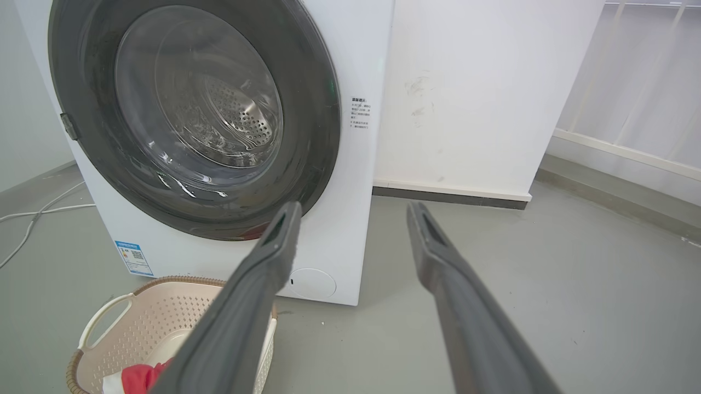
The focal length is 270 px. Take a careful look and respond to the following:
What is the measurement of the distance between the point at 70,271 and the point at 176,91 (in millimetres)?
684

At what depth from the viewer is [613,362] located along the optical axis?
60.0cm

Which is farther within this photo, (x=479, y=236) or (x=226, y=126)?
(x=479, y=236)

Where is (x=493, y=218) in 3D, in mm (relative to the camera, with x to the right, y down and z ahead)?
(582, 91, 1084)

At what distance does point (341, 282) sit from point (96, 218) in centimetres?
96.7

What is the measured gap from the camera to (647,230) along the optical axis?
3.470 ft

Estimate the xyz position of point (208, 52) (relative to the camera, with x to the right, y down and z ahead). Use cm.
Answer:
(-22.9, -23.7, 43.9)

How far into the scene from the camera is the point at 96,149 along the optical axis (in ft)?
1.58

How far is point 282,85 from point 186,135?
10.80 inches

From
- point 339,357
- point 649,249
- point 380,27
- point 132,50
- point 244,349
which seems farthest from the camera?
point 649,249

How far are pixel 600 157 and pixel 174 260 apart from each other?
1913 mm

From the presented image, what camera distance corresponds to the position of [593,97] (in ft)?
4.11

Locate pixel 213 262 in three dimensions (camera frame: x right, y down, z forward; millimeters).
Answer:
(-321, 159, 642)

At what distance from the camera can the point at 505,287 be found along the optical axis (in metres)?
0.79

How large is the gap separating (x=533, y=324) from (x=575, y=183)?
966mm

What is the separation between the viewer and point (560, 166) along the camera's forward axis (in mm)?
1425

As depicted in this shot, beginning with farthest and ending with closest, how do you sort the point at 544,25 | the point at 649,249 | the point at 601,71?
the point at 601,71 > the point at 649,249 > the point at 544,25

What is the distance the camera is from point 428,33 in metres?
0.87

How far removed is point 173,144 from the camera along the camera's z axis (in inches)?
21.79

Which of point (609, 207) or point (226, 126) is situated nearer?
point (226, 126)

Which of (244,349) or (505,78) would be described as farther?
(505,78)

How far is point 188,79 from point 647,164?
185.0cm

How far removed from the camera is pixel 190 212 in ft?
1.74
